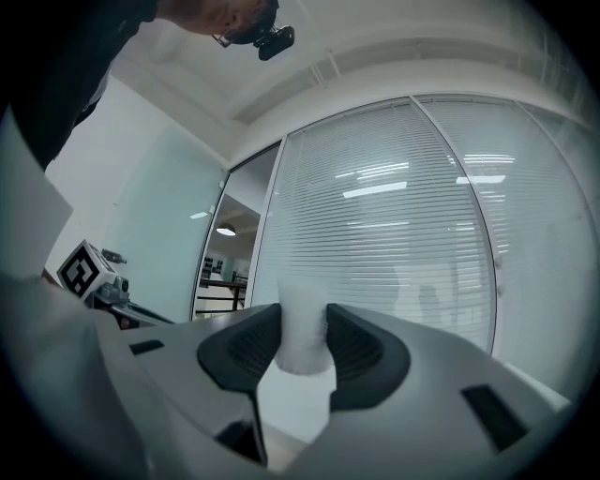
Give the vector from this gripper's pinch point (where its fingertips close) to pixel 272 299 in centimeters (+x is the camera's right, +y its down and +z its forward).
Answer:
(-14.5, 25.7, 55.7)

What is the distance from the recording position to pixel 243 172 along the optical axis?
7.321ft

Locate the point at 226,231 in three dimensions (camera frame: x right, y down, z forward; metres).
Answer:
(-2.130, -0.181, 3.663)

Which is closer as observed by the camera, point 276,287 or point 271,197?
point 276,287

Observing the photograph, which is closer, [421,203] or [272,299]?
[421,203]

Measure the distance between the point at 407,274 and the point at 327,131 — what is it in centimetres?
105.2

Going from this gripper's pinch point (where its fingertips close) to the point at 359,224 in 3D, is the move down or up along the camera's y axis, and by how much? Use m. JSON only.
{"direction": "up", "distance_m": 0.108}

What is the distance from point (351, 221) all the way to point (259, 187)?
239.1cm

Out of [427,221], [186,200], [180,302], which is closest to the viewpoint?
[427,221]

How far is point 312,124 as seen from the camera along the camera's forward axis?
100.7 cm

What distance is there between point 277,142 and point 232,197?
130.4 cm

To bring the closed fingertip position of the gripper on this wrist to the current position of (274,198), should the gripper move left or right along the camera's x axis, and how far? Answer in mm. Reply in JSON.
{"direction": "left", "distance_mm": 185}

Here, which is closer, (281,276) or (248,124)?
(281,276)

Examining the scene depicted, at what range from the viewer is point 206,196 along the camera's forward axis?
54.70 inches

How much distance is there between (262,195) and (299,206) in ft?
6.939

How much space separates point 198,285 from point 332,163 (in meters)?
1.630

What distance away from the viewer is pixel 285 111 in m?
1.420

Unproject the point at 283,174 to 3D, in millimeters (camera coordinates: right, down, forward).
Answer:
(-138, -455, 968)

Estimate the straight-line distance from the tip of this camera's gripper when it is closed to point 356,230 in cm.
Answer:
52.6

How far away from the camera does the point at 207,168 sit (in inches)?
54.42

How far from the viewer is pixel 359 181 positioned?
2.092 feet

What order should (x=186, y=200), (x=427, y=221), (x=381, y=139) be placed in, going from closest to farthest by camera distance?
(x=427, y=221) → (x=381, y=139) → (x=186, y=200)

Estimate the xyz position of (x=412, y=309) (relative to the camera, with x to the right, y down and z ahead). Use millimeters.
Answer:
(368, 242, 370)

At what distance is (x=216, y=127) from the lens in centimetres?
158.0

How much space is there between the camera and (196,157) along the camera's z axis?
1.257 meters

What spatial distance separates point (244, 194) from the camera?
2.299m

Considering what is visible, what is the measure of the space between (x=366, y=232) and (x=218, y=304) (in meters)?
2.223
